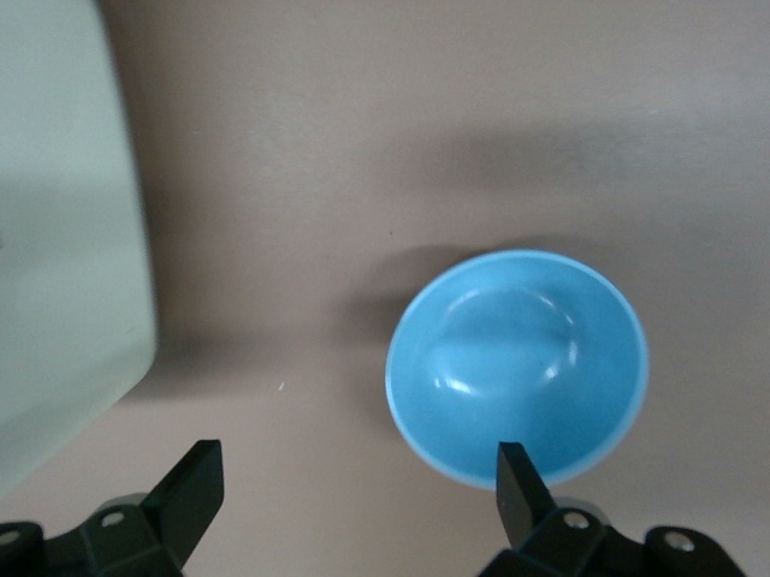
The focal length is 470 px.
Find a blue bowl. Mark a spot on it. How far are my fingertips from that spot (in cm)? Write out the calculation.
Where the fingertips would meet: pixel (359, 469), depth ≈ 16.4 cm
Blue bowl: pixel (520, 348), depth ≈ 28.2 cm
Ahead = object depth - fingertip depth = 28.2 - 16.4 = 11.8 cm
Right of the fingertips ≈ 9.0 cm
Down from the fingertips ≈ -2.9 cm
Straight-line distance = √(ahead² + right² + down²) = √(11.8² + 9.0² + (-2.9)²) = 15.1 cm
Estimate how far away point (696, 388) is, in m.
0.298
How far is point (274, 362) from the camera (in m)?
0.298
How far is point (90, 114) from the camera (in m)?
0.212
